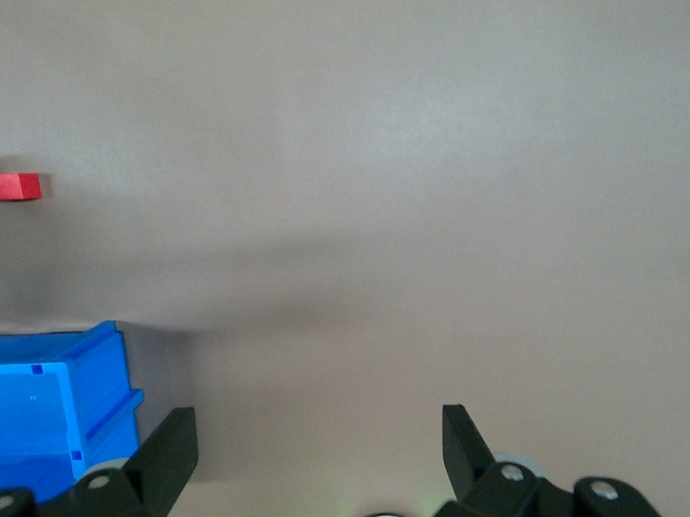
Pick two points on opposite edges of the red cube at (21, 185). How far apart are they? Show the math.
Real size ≈ 3.7 cm
Edge pixels: (21, 172), (21, 199)
Apparent size = 199 - 172 = 27 px
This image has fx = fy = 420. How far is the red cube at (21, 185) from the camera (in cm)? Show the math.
Depth = focal length × real size / apparent size = 420 × 3.7 / 27 = 57.6 cm
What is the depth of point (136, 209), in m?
0.60
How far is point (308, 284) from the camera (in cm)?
61.7
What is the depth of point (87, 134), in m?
0.59
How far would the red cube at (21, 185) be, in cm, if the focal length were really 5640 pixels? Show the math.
Depth = focal length × real size / apparent size = 5640 × 3.7 / 27 = 772.9 cm
